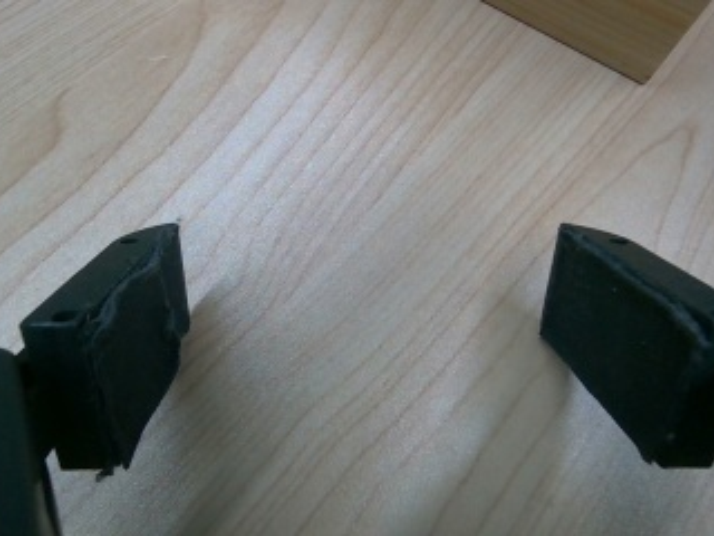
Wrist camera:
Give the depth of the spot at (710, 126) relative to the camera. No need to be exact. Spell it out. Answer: thirteen centimetres
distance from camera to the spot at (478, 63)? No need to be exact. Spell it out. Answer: fourteen centimetres
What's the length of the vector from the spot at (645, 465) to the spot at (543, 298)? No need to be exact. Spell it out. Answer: four centimetres
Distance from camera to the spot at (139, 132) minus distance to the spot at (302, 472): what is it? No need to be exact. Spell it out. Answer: three centimetres
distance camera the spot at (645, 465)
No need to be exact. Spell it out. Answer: nine centimetres
